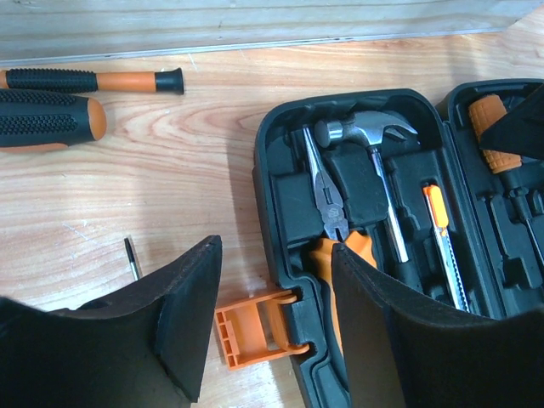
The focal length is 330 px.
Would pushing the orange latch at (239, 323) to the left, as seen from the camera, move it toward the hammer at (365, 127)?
no

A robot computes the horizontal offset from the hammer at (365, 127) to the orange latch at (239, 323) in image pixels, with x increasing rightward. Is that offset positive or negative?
negative

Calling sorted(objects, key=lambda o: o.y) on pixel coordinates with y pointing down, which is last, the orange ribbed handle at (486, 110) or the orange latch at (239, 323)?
the orange latch

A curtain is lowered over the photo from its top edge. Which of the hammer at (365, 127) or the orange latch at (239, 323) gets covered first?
the hammer

